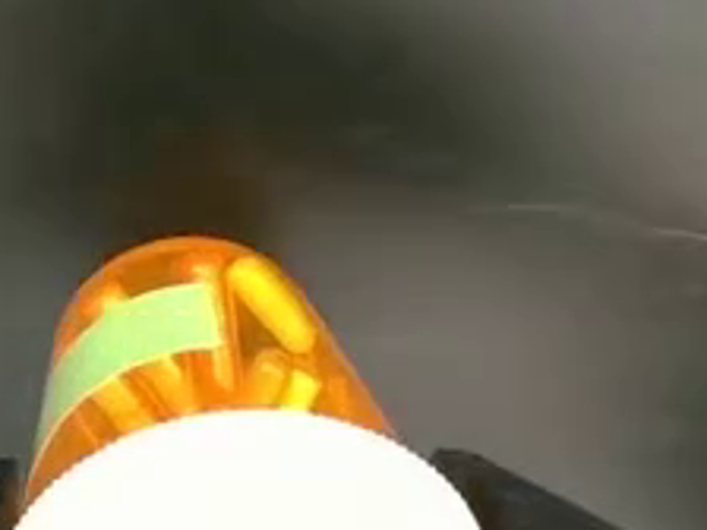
What is the depth value of pixel <162, 4>?
A) 8cm B) 4cm C) 16cm
C)
What is the depth value of pixel <36, 376>?
A) 97cm B) 31cm C) 18cm D) 55cm
C)
What is the range offset of pixel <456, 392> behind pixel <143, 335>?
A) 14cm B) 7cm
B)
How far is pixel <250, 7> from pixel <36, 376>?
A) 7cm B) 14cm
A)
Where along the depth axis is pixel <250, 7>, counting from the camera?
A) 31cm B) 16cm C) 8cm
B)
